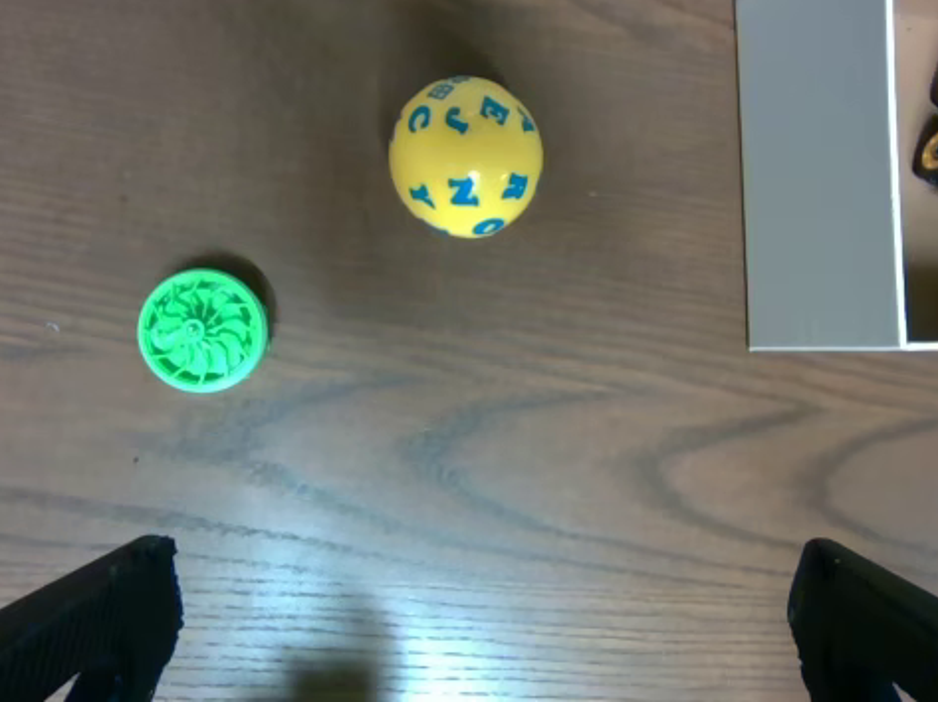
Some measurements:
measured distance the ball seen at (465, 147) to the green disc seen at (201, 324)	13.0 cm
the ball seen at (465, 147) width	6.2 cm
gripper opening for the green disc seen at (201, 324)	5.2 cm
